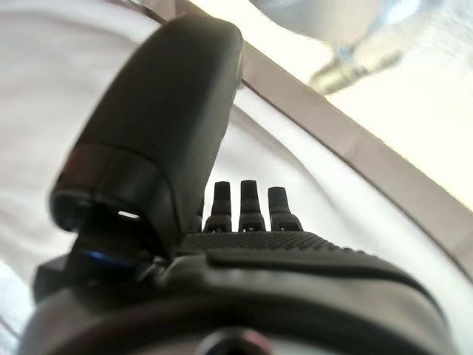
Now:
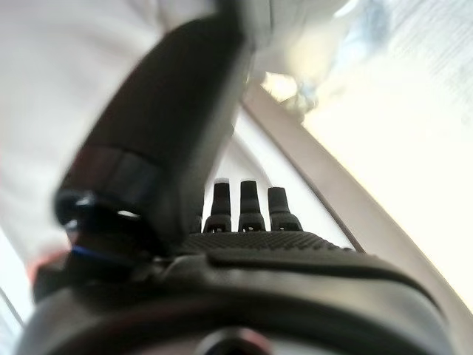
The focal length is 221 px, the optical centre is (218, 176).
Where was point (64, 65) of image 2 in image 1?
[41, 55]
